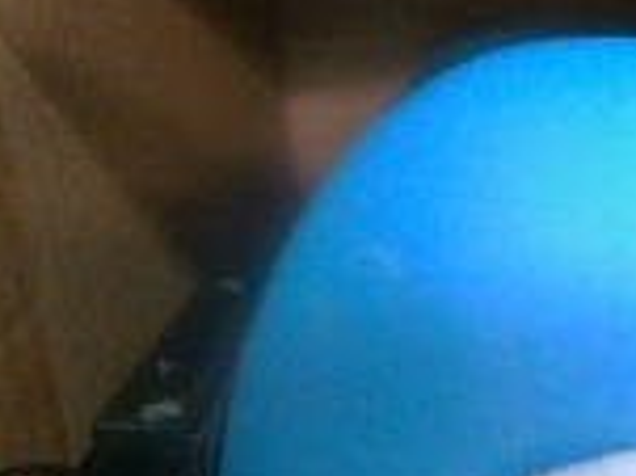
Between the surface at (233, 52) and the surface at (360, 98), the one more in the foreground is the surface at (233, 52).
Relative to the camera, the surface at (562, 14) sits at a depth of 0.204m.
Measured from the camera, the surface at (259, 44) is 0.199m away.
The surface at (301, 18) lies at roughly 0.213m from the camera.
